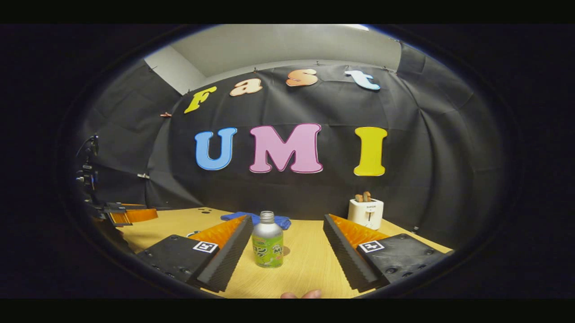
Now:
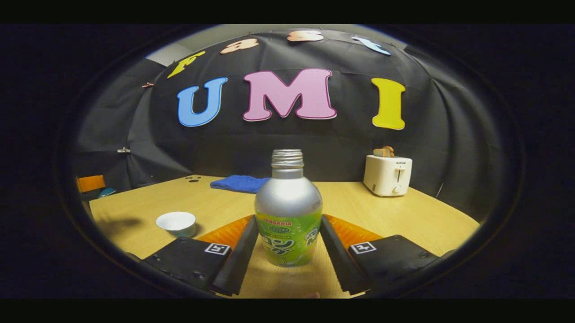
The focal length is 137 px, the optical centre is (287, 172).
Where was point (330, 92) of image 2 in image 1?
[318, 148]
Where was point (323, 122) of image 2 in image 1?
[311, 174]
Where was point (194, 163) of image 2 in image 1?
[206, 198]
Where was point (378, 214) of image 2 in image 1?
hidden
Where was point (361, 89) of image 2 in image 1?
[346, 140]
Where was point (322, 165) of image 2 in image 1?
[312, 209]
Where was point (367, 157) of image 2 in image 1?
[350, 201]
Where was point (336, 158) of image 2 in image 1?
[323, 203]
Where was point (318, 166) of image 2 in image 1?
[308, 210]
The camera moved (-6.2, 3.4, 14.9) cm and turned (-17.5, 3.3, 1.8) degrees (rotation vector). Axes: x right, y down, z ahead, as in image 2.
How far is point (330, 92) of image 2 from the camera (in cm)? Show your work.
In image 1: (318, 148)
Lens distortion: too large to triangulate
Depth by eye ≈ 42.6 cm
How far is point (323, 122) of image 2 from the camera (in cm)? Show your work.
In image 1: (311, 174)
Lens distortion: too large to triangulate
Depth by eye ≈ 48.9 cm
